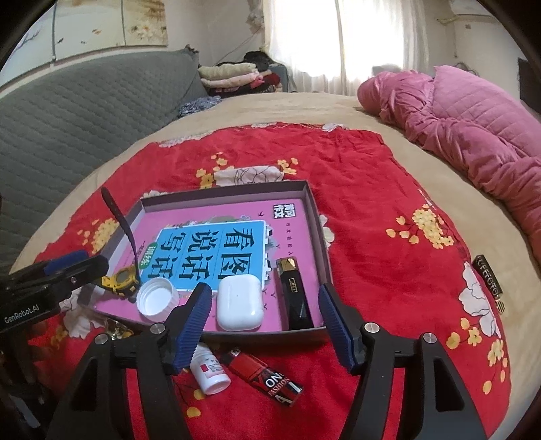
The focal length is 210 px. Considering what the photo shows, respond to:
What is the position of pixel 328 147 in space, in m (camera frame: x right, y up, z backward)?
(0.154, 0.211, -0.477)

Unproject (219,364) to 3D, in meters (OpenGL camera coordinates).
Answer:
(-0.042, -0.116, -0.154)

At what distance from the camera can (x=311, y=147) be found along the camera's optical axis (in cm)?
48.5

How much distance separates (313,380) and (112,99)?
1.223 metres

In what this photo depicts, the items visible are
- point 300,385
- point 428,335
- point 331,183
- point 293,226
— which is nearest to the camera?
point 428,335

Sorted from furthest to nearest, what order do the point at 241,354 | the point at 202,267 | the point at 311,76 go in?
the point at 311,76
the point at 202,267
the point at 241,354

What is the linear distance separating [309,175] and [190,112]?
1.200 m

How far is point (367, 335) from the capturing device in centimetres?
7.0

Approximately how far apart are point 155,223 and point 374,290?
338mm

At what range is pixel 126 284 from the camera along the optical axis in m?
0.210

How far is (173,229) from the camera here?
0.304 meters

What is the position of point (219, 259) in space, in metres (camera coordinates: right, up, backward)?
(-0.057, -0.033, -0.250)

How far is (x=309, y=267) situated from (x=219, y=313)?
0.359ft

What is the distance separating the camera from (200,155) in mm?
508

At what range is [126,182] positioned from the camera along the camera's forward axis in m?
0.469

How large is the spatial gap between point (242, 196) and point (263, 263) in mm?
133

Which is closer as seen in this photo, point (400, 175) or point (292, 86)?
point (400, 175)

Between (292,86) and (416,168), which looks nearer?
(416,168)

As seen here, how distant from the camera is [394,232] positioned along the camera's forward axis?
251 millimetres

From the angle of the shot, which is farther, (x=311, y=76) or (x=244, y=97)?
(x=311, y=76)

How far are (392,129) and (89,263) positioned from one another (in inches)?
36.38

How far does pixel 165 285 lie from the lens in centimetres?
21.5

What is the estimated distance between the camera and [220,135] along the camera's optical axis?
0.594 meters
